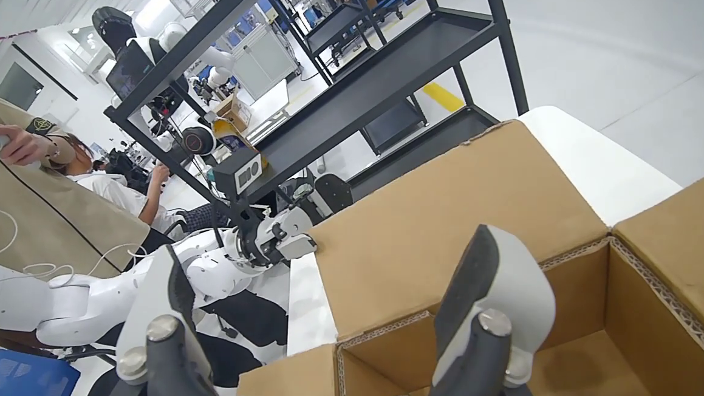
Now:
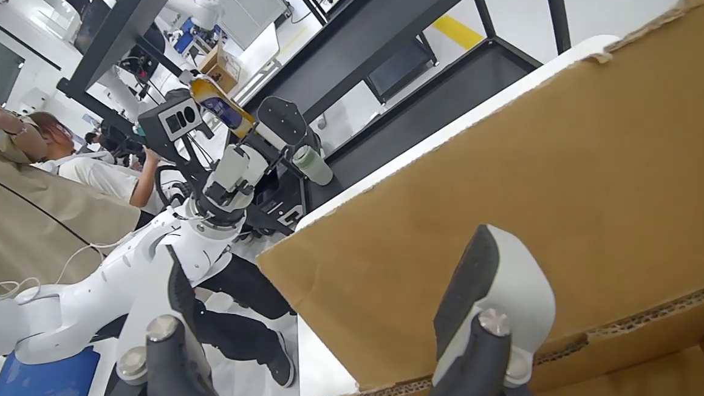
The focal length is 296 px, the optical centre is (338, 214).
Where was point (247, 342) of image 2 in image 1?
[230, 369]
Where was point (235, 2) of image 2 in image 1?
[252, 58]
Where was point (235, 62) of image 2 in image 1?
[247, 109]
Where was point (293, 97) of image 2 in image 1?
[299, 142]
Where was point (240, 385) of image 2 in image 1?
out of view
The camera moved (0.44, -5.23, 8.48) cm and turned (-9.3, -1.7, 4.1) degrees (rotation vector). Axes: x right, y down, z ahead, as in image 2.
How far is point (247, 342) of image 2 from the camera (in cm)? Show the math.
In image 1: (230, 369)
Lens distortion: small
Corrected for the turn = (230, 369) rotated by (9.3, 1.7, -4.1) degrees = (256, 317)
Disparity in y = 317 - 342 = -25 px
Pixels from centre = 317 - 214 = 103 px
Depth = (focal length × move down - pixels from centre × move ahead) / disparity = (296 × (-5.23) - 103 × 8.48) / (-25) = (-1548.08 - 873.44) / (-25) = -2421.52 / (-25) = 96.9 cm
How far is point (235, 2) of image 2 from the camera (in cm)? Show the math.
In image 1: (252, 58)
Lens distortion: too large to triangulate
Depth by eye ≈ 264.4 cm
